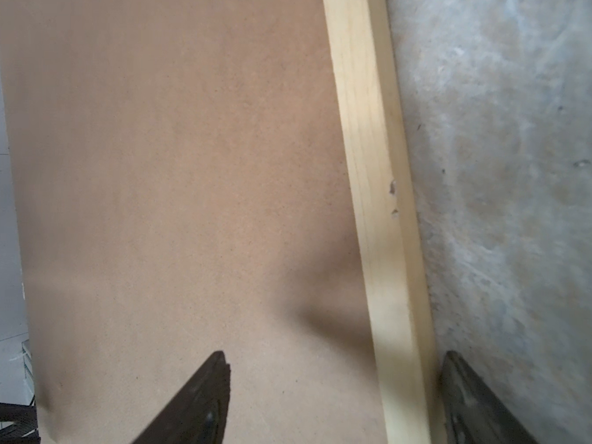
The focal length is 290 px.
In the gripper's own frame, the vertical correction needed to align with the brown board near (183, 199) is 0.8 in up.
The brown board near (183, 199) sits 4.3 in from the gripper's fingertips.
